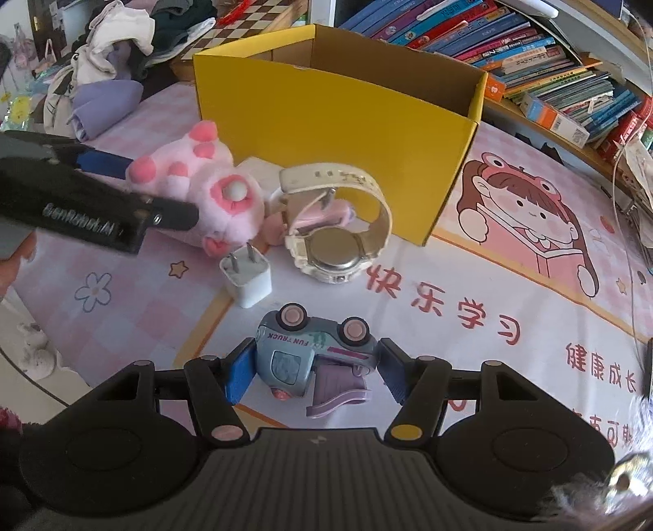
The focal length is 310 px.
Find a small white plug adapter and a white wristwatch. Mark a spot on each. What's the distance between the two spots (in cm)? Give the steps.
Small white plug adapter: at (245, 268), depth ≈ 18.6 cm
White wristwatch: at (332, 255), depth ≈ 21.0 cm
Difference in the image plane ≈ 5.5 cm
Depth difference = 21.0 - 18.6 = 2.4 cm
Straight-line distance = √(difference in the image plane² + depth difference²) = √(5.5² + 2.4²) = 6.0 cm
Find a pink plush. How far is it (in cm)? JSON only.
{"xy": [194, 168], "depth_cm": 18.3}
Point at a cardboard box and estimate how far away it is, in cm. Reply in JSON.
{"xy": [293, 96], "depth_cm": 19.5}
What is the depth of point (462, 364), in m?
0.186
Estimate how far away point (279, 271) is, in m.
0.221
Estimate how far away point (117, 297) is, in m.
0.196
